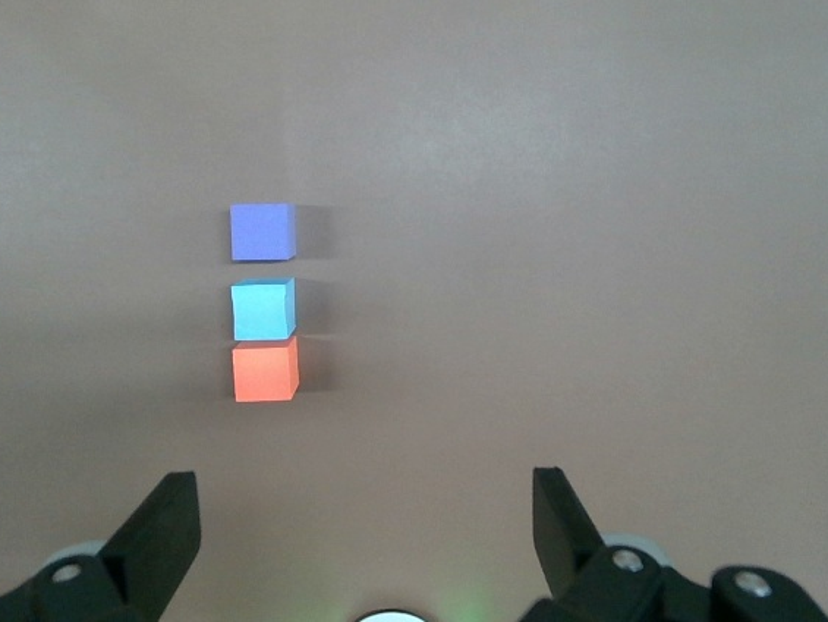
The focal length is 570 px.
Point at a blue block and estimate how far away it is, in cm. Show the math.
Position in the image: (264, 302)
Endpoints: (233, 308), (295, 308)
Apparent size = 295 − 233 = 62 px
Physical size ≈ 6.7 cm
Depth = focal length × physical size / apparent size = 570 × 6.7 / 62 = 61.6 cm
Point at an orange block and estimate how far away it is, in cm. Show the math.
Position in the image: (264, 364)
Endpoints: (233, 371), (297, 367)
Apparent size = √((297 − 233)² + (371 − 367)²) = 64 px
Physical size ≈ 7.0 cm
Depth = focal length × physical size / apparent size = 570 × 7.0 / 64 = 62.3 cm
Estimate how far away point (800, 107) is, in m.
0.665
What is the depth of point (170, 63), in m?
0.642
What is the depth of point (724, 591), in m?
0.094
